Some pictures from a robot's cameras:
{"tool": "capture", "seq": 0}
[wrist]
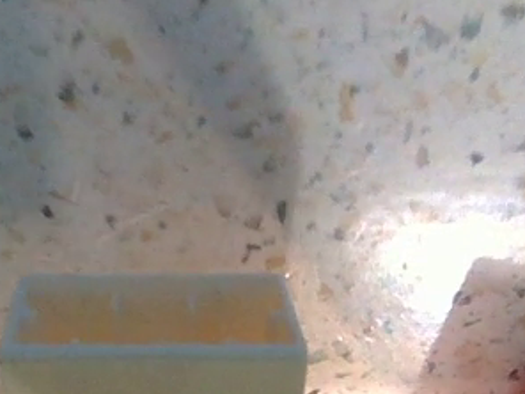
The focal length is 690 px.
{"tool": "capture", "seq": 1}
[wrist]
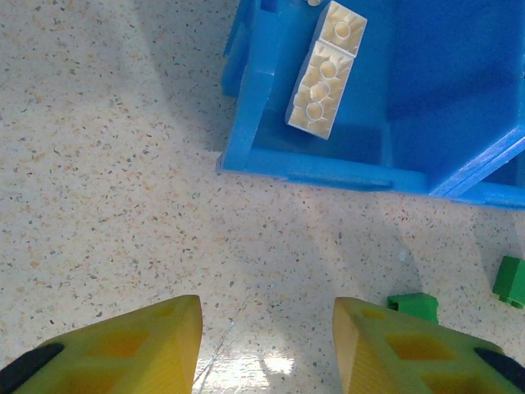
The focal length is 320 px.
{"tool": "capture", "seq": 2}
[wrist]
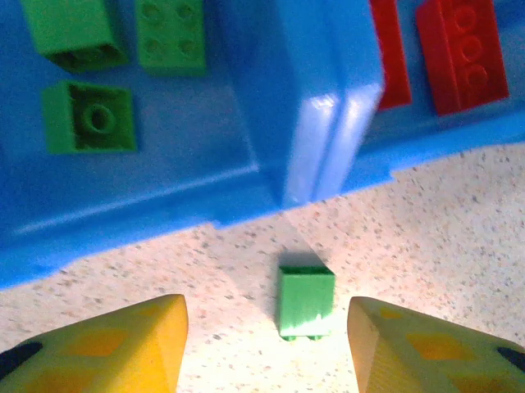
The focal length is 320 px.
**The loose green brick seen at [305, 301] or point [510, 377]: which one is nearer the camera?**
point [510, 377]

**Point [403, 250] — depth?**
8.2 inches

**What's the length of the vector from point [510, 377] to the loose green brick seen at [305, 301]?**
5.3 inches

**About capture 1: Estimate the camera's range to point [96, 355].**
2.5 inches

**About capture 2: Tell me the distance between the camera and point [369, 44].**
3.0 inches

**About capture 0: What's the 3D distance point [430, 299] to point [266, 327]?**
1.4 inches

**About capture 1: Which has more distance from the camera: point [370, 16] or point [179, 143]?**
point [370, 16]

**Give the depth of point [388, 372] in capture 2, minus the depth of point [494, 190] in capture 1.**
-6.6 inches

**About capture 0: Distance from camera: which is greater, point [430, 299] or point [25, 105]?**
point [430, 299]

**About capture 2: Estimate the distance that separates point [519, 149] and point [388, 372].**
8.6 inches

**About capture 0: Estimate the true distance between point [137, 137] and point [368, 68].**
1.2 inches

